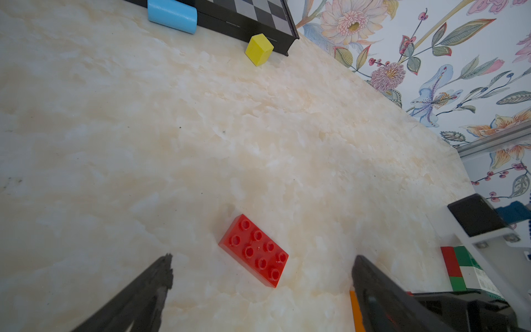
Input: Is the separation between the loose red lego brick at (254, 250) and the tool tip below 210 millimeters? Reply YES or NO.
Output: YES
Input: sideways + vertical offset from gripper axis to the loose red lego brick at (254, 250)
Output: 8 millimeters left and 61 millimeters down
